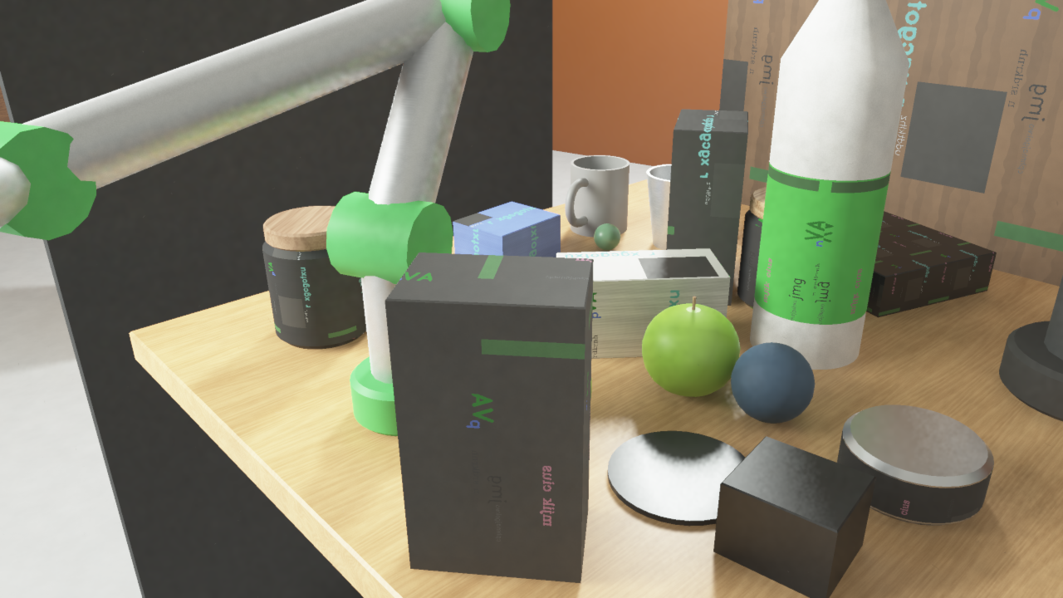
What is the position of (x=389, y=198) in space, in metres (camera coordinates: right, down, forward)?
(-0.092, -0.065, 0.523)

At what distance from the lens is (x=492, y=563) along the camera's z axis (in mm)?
437

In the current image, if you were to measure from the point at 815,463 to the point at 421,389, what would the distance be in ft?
0.736

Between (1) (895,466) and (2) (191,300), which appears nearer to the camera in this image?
(1) (895,466)

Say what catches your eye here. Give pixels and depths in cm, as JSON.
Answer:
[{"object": "box", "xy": [793, 517], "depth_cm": 41.3}, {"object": "can", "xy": [918, 463], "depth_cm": 47.1}]

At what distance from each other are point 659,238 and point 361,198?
43.6 centimetres

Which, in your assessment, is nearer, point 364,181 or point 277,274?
point 277,274

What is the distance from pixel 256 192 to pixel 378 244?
0.531 m

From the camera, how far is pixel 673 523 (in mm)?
478

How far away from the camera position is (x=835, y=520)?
407 millimetres

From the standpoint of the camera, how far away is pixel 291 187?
100.8 centimetres

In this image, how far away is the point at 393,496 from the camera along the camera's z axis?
19.90 inches

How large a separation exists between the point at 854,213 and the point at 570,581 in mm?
342

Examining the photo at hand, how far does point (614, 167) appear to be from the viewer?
3.129 feet

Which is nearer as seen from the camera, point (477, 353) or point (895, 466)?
point (477, 353)

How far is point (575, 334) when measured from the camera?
1.226 feet

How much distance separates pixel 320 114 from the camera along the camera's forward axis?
100.4 centimetres

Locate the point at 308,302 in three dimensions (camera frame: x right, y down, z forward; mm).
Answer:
(-182, 3, 662)
